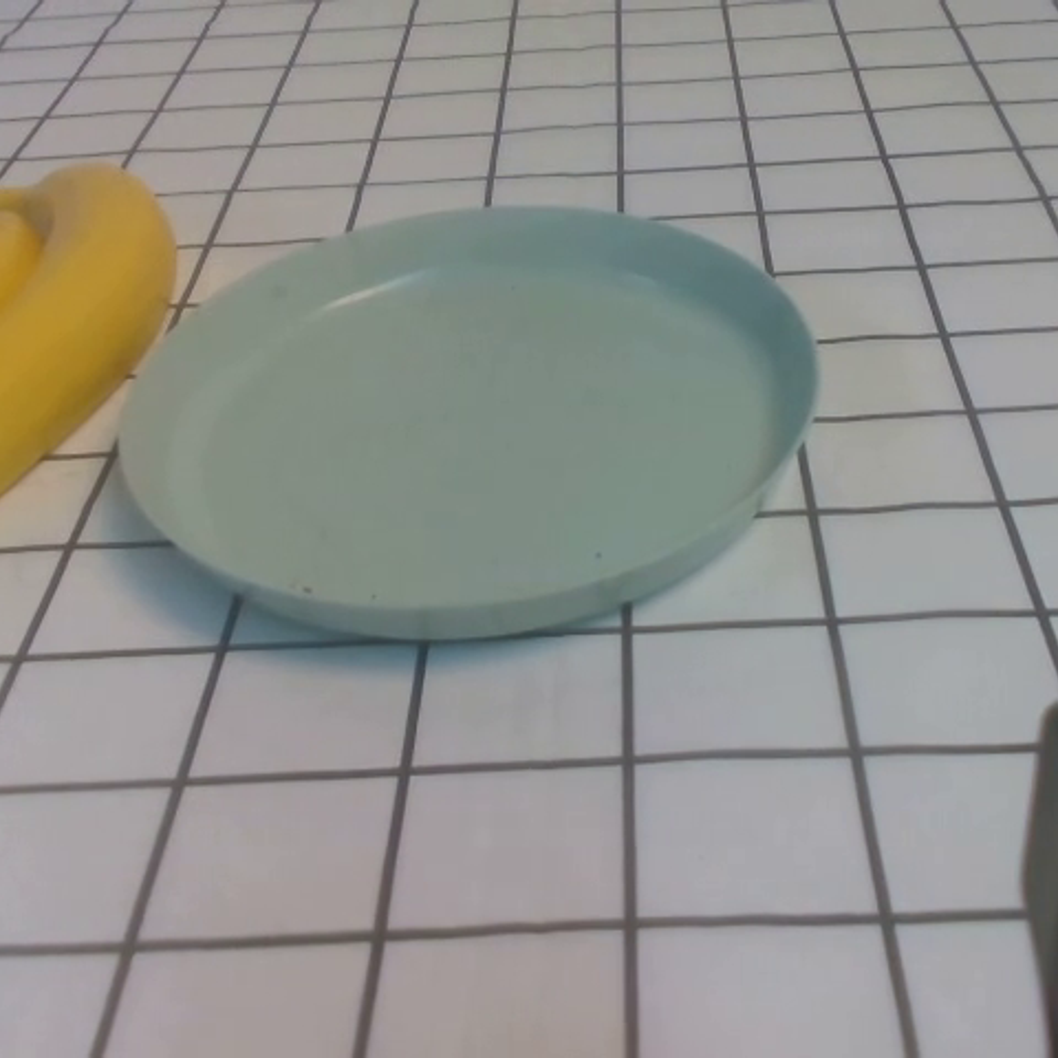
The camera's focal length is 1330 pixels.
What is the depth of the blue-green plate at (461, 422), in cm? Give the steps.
Physical span ≈ 19.4 cm
Edges: (120, 456), (816, 393)
Span in pixels = √((816 − 120)² + (456 − 393)²) = 699 px
Distance from the camera = focal length × physical span / span in pixels = 1330 × 19.4 / 699 = 36.9 cm
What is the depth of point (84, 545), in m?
0.37
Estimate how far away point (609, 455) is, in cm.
38.5
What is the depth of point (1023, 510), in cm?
36.2
